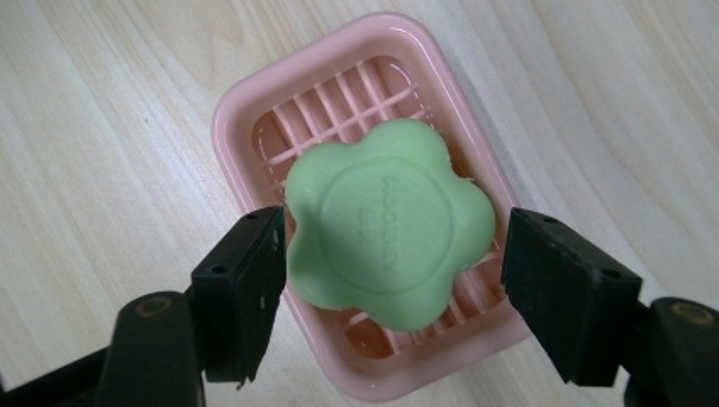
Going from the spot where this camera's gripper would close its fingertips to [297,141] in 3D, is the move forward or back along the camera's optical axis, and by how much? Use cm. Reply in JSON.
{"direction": "forward", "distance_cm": 2.8}

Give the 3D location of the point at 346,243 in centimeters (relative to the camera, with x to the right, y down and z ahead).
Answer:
(-0.4, 1.2, 10.7)

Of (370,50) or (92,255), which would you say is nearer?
(370,50)

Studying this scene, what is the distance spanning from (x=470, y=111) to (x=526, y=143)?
43 millimetres

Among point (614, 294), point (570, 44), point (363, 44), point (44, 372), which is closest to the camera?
point (614, 294)

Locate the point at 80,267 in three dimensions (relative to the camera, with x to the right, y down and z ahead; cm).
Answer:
(-12.7, 2.9, 16.6)

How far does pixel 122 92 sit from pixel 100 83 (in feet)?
0.04

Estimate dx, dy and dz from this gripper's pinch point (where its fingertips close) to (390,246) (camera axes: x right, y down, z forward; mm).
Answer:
(0, 6, -6)

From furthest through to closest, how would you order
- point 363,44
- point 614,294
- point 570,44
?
point 570,44 → point 363,44 → point 614,294

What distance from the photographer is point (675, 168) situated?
0.15 m

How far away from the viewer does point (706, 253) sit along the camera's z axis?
14.7 centimetres

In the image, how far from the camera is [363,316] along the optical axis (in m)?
0.14

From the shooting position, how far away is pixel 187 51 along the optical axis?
0.526 ft

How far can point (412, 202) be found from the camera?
0.348 feet

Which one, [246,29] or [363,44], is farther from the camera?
[246,29]

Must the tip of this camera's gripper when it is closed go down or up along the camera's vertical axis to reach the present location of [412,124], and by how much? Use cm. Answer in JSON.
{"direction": "up", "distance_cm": 3.0}

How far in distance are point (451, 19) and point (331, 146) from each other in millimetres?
84

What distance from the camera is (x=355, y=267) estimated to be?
0.353 ft

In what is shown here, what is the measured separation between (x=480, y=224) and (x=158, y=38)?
0.16 m

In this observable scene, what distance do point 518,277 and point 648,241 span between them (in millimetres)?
97

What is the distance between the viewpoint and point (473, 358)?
0.12 metres

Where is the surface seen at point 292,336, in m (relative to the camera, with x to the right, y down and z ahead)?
(-0.029, 0.058, 0.160)

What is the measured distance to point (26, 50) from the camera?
0.17m

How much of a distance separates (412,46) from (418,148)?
0.04 meters

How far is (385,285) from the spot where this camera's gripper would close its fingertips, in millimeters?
18

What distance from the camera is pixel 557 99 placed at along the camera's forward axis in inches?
5.86
